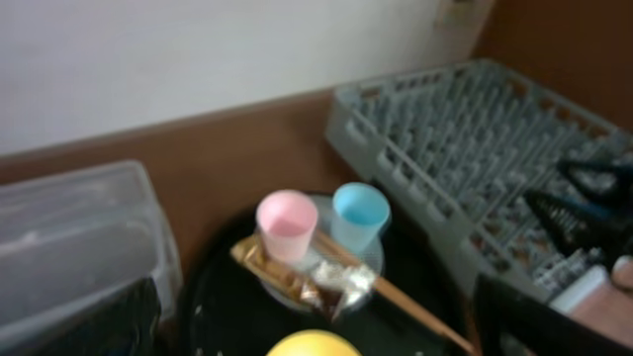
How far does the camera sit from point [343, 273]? Point [343, 273] lies at roughly 42.2 cm from the camera.
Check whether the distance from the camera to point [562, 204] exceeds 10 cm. Yes.
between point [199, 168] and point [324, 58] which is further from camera In this photo, of point [199, 168] and point [324, 58], the more distant one is point [324, 58].
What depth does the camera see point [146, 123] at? The camera is separated from point [146, 123] by 63.5 cm.
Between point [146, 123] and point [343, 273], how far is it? The straight-line distance between point [343, 273] and point [146, 123] is 49.0 cm.
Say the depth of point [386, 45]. Point [386, 45] appears at a camera distance of 83.1 cm.
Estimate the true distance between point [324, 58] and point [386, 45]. The straight-line distance between point [324, 58] and point [386, 45] is 18.7 cm.
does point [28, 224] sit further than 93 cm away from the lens No.
